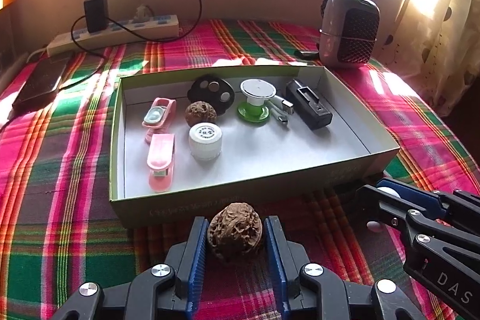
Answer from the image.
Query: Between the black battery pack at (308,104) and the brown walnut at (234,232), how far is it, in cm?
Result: 18.0 centimeters
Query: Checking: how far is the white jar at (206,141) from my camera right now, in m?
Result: 0.186 meters
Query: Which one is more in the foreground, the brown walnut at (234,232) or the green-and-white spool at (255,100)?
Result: the brown walnut
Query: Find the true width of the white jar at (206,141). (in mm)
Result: 26 millimeters
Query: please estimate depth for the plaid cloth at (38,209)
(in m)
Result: 0.146 meters
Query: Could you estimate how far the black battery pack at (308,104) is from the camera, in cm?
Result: 23.8 centimeters
